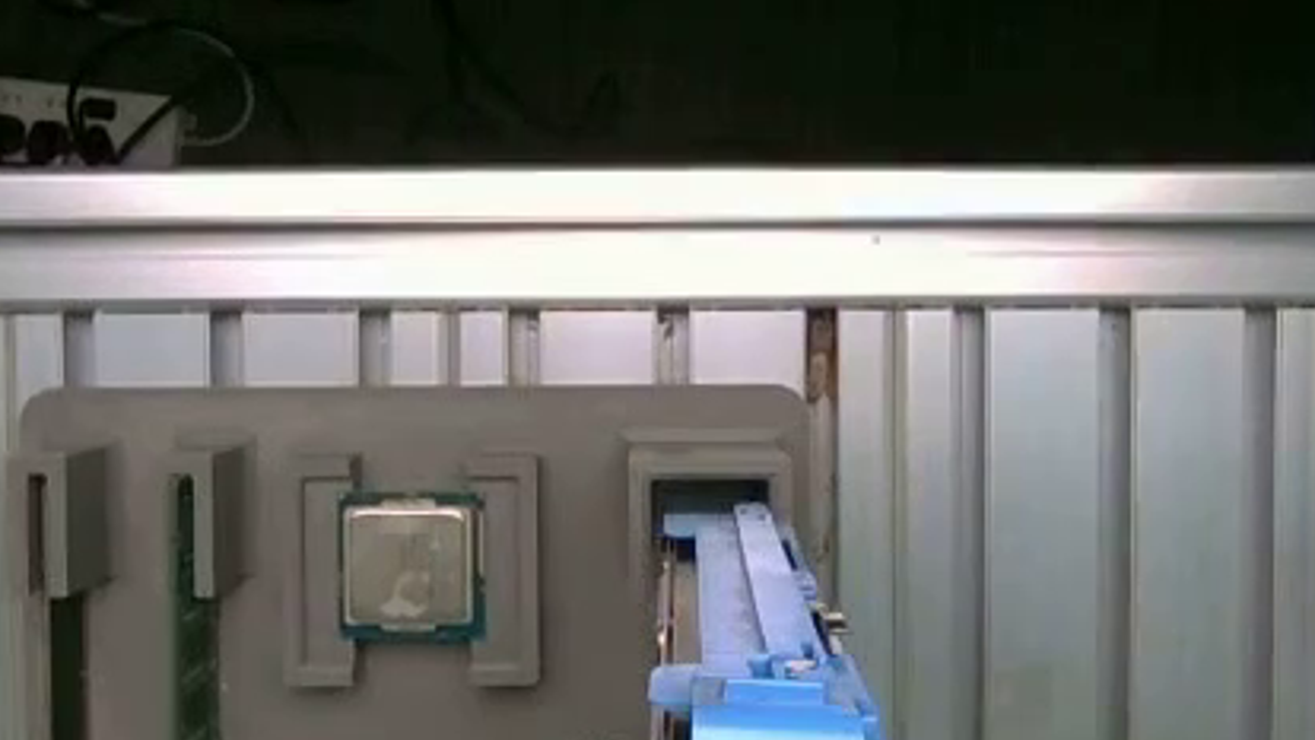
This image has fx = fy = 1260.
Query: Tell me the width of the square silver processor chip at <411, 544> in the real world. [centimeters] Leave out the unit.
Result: 3.4
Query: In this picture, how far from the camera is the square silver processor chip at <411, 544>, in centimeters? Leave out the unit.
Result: 31.6
